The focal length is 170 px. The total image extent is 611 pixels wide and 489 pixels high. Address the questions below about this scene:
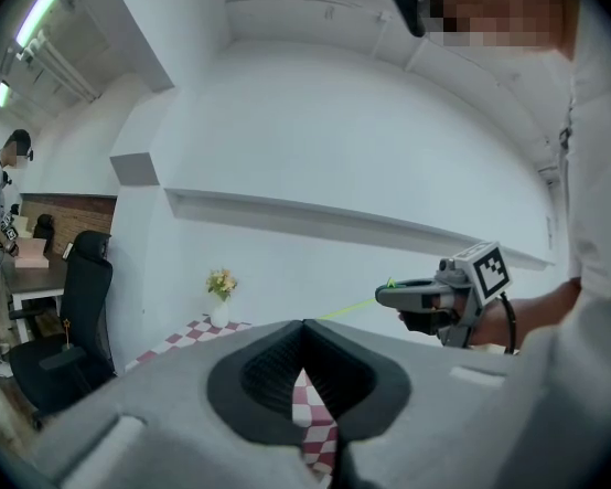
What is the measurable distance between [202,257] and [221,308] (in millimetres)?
349

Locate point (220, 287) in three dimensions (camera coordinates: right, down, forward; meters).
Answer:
(-0.430, 0.218, 0.772)

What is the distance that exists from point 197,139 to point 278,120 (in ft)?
1.68

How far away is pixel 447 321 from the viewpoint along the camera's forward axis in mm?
201

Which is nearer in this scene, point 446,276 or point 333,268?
point 446,276

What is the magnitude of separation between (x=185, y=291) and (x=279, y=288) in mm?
617

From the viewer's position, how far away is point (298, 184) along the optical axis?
837 millimetres

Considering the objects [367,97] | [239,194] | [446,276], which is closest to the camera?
[446,276]

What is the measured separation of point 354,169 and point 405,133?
1.736 ft

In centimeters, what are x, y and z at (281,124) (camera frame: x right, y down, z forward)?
(-13.9, -71.5, 85.4)

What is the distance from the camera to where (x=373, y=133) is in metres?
0.89

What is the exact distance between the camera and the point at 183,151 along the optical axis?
806 millimetres

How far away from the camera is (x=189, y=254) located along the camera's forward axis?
0.93 metres

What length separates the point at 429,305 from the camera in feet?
0.62

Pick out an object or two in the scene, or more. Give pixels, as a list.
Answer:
- stick (342,311)

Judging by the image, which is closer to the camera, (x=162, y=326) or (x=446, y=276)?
(x=446, y=276)

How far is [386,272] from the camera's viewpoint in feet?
3.32

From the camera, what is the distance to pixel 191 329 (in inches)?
27.53
